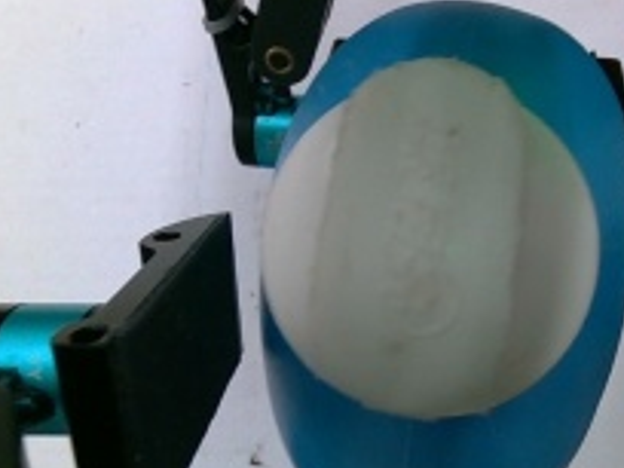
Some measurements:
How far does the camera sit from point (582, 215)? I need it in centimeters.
6.4
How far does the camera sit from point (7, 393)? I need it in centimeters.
7.1
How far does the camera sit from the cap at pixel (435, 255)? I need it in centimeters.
6.0
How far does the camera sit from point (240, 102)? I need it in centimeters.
12.8
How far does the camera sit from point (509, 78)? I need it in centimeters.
8.8
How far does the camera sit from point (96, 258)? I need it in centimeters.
42.2
